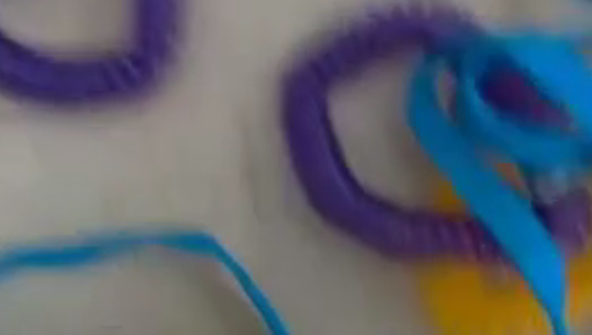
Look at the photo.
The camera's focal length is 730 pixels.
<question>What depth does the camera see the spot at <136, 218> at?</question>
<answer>14.7 cm</answer>
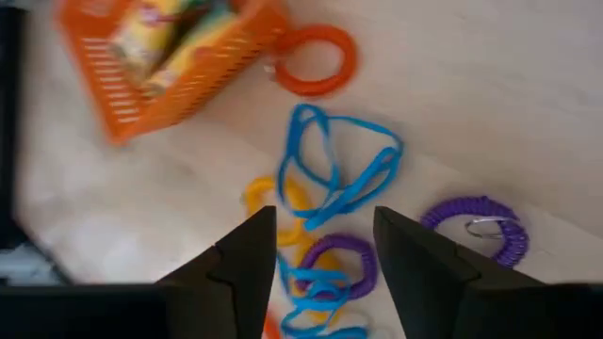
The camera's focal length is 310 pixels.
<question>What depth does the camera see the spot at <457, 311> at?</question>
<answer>6.1 cm</answer>
